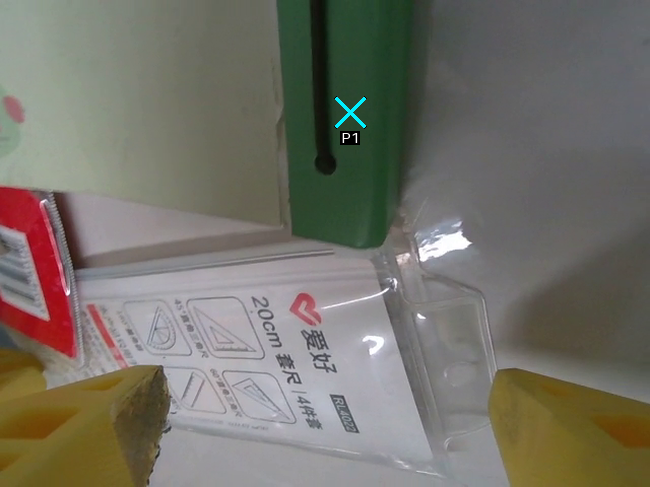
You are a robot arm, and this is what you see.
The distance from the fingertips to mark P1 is sixty-two millimetres.
